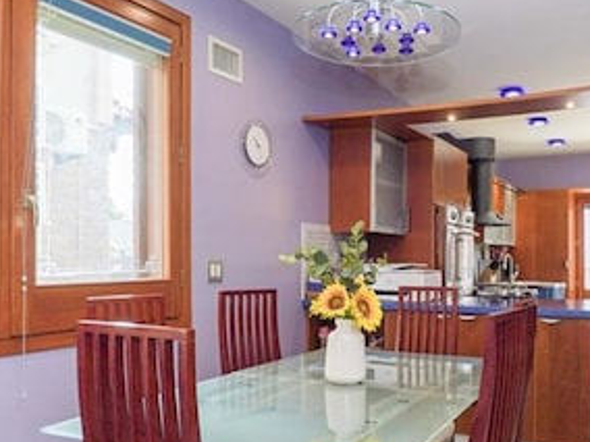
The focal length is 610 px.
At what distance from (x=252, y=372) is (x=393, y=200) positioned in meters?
2.66

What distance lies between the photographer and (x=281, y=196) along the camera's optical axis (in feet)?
12.9

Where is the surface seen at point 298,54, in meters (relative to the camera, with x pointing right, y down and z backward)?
(0.04, -1.11, -4.18)

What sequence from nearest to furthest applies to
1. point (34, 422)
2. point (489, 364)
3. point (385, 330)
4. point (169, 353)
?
point (169, 353)
point (489, 364)
point (34, 422)
point (385, 330)

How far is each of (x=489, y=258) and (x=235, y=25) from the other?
493 cm

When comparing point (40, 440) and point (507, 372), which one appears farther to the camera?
point (40, 440)

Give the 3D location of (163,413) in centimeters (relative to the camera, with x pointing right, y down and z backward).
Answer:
(-26, 38, -122)

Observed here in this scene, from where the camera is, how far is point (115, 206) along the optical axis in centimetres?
292

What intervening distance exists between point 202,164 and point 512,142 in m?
4.84

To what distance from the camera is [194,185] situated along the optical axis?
3256 millimetres

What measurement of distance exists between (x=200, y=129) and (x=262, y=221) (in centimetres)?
72

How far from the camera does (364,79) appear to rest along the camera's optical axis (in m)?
4.94

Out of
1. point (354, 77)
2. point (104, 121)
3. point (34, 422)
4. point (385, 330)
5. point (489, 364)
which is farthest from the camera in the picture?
point (354, 77)

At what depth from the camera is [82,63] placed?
2.78m

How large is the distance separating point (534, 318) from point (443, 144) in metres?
3.51

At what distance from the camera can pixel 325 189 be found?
439 cm

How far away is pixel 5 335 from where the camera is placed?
2.35m

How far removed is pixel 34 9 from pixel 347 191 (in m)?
2.37

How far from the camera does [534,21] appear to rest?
12.2 feet

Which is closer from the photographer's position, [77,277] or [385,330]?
[77,277]

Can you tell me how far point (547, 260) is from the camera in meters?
7.94

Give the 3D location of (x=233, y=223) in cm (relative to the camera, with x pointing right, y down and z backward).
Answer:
(-34, 2, -352)

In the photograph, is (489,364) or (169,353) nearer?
(169,353)
